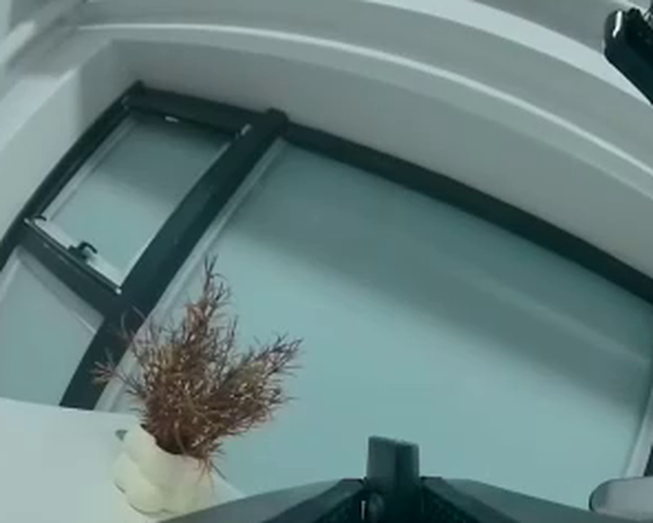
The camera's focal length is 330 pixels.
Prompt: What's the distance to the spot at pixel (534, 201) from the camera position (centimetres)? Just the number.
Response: 93.2

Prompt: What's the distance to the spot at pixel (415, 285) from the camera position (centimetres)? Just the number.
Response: 99.2

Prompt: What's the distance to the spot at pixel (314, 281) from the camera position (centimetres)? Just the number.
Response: 105.3

